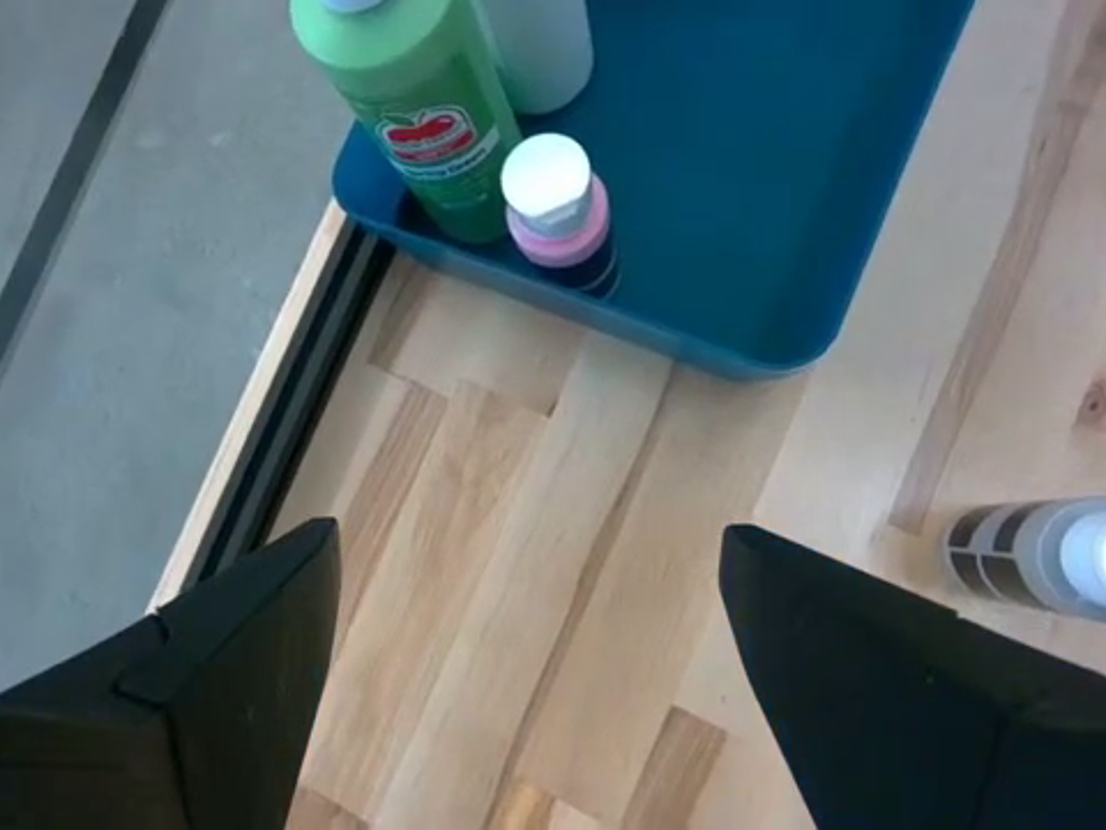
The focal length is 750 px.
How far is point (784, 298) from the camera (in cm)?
29.7
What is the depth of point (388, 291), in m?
0.34
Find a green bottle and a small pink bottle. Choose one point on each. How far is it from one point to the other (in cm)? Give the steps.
Green bottle: at (399, 49), depth ≈ 20.0 cm
Small pink bottle: at (558, 215), depth ≈ 22.2 cm
Gap across the image ≈ 6.0 cm
Depth gap = 22.2 - 20.0 = 2.2 cm
Total distance = √(gap across the image² + depth gap²) = √(6.0² + 2.2²) = 6.4 cm
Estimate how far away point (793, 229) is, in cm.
30.0
